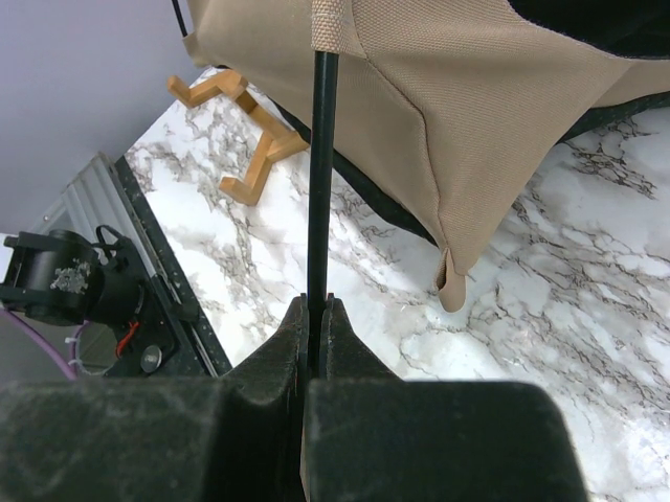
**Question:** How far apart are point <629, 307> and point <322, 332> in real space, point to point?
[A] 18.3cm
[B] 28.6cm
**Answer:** [B]

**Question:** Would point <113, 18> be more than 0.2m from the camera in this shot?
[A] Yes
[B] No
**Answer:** [A]

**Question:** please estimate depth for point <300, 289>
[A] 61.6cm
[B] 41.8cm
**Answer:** [B]

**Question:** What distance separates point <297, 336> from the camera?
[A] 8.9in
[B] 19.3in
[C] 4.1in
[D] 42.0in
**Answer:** [C]

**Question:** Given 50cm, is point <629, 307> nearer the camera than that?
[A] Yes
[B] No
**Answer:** [A]

